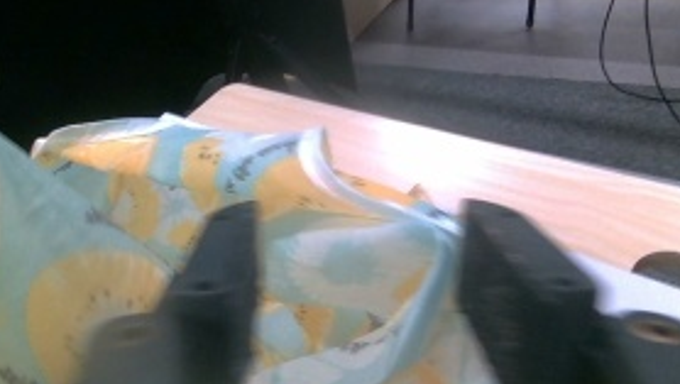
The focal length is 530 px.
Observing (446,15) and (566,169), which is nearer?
(566,169)

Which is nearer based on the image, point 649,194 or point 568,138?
point 649,194

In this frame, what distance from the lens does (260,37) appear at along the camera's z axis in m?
1.393

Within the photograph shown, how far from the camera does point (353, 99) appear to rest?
62.67 inches

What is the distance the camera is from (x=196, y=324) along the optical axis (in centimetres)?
7.0

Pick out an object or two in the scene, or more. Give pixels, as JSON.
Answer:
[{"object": "cloth", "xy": [42, 284]}]

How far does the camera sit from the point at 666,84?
140.1cm

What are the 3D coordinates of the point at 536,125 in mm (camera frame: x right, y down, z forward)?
(512, -171, 1422)

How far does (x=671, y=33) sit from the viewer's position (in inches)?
60.36

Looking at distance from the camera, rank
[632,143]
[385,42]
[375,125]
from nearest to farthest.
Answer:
1. [375,125]
2. [632,143]
3. [385,42]

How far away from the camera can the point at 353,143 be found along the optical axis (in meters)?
0.544

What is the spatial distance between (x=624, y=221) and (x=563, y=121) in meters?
1.090

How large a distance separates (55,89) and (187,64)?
0.344 meters

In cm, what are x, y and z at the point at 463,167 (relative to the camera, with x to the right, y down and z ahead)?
(10.9, -2.1, 48.0)

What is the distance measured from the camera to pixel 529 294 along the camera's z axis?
0.076 metres

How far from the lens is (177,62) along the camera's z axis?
4.125 ft

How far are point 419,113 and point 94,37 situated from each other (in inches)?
35.52

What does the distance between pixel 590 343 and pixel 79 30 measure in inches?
46.19
